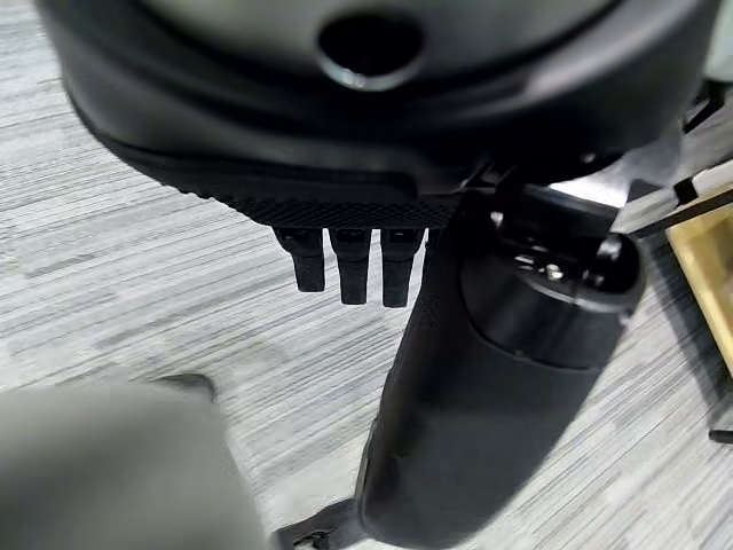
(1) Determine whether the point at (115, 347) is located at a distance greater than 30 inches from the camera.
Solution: no
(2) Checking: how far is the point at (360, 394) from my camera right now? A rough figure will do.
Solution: 58 centimetres
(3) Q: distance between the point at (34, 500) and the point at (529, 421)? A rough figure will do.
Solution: 18 centimetres
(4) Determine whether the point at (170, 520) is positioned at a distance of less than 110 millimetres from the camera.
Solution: no
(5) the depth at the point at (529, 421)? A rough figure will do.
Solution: 6 centimetres
